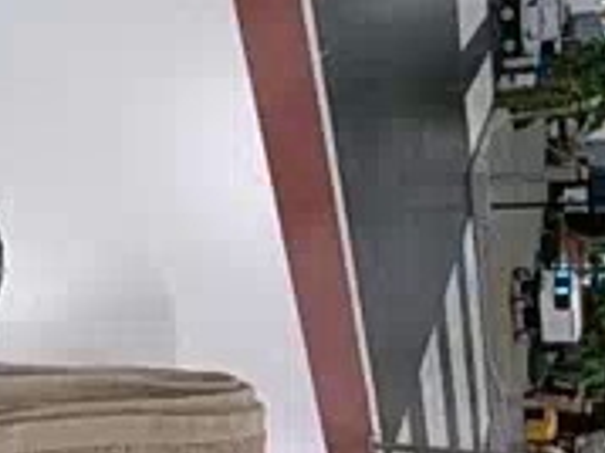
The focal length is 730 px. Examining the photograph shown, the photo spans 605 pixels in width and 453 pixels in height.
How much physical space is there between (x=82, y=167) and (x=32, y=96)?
0.04m

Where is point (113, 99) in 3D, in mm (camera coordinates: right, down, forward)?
(-80, -53, 306)

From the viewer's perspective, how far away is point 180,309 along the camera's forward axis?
352mm

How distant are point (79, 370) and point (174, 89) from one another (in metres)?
0.15

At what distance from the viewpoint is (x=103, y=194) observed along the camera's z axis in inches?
11.77

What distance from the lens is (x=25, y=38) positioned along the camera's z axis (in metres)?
0.26

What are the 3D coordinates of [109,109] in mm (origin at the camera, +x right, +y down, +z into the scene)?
(-81, -49, 305)

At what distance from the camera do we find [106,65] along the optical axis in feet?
0.99

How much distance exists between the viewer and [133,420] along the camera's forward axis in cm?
23.5

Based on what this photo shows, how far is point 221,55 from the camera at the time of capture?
1.293 feet

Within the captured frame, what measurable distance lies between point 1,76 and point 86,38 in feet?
0.17

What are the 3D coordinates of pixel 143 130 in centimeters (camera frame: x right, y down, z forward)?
(-7.2, -4.3, 32.7)

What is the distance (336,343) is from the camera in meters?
2.91

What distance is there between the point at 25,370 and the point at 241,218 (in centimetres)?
18.9

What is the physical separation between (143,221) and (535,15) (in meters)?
8.50

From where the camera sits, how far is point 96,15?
0.968 ft

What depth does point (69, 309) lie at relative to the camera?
0.28 metres
